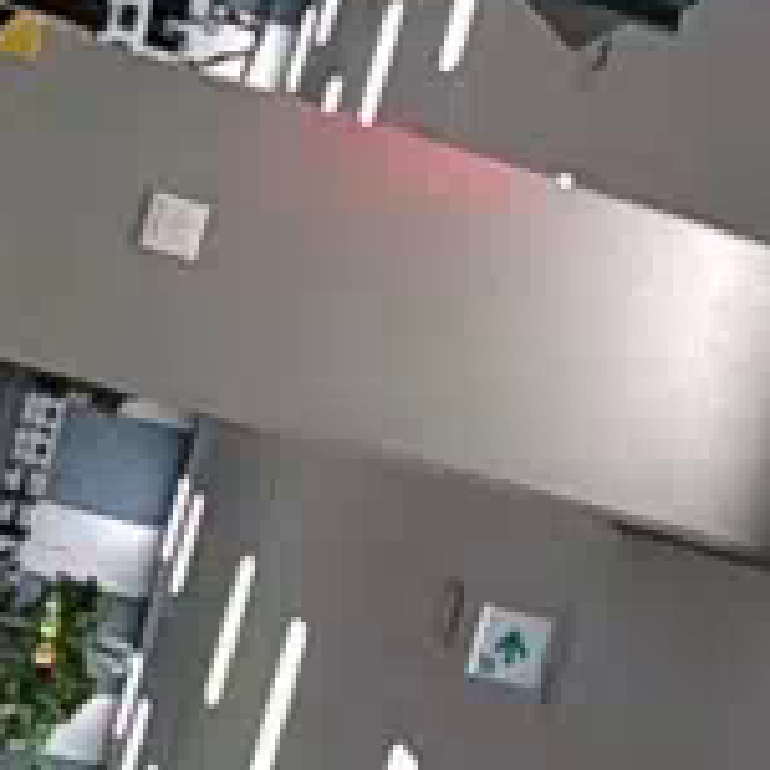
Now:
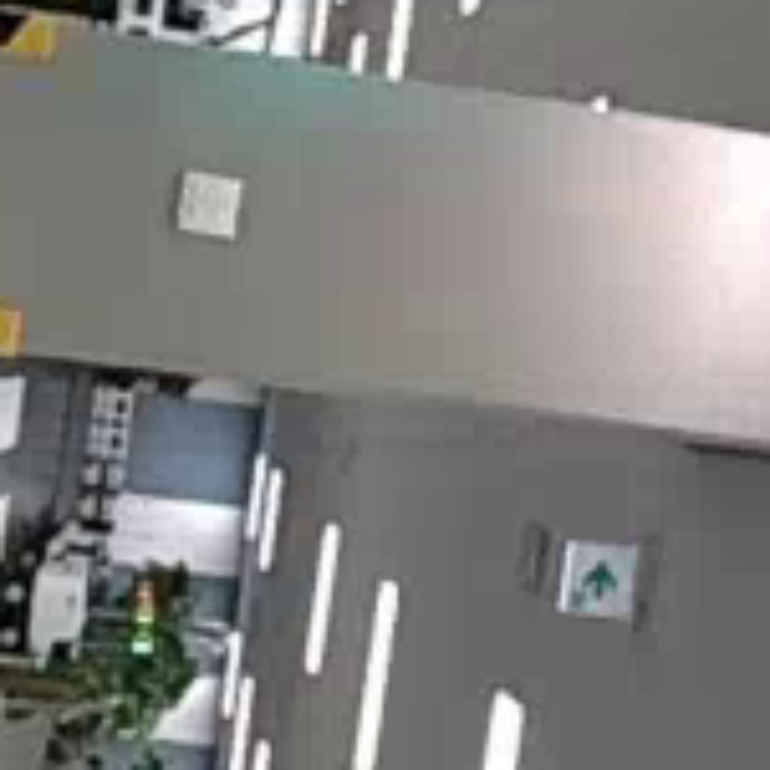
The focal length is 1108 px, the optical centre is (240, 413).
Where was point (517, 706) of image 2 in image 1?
[413, 762]
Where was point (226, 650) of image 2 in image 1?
[127, 670]
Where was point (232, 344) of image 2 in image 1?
[180, 368]
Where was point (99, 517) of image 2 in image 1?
[15, 523]
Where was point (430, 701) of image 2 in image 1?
[327, 747]
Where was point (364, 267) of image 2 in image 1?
[321, 309]
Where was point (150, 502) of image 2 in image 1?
[68, 513]
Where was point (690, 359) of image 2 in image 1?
[627, 441]
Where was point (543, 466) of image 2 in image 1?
[466, 526]
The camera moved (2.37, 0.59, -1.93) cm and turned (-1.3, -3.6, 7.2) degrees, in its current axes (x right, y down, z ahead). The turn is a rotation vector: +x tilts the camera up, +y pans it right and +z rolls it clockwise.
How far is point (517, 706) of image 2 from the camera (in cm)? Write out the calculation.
In image 1: (413, 762)
Lens distortion: small
Corrected for the turn = (413, 762) rotated by (1.3, 3.6, -7.2) degrees = (525, 710)
Disparity in x = 525 − 517 = 8 px, too small to triangulate
Estimated depth ≈ 435.5 cm
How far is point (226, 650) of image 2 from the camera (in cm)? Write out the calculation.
In image 1: (127, 670)
Lens distortion: small
Corrected for the turn = (127, 670) rotated by (1.3, 3.6, -7.2) degrees = (228, 651)
Disparity in x = 228 − 226 = 2 px, too small to triangulate
Estimated depth ≈ 1198.0 cm
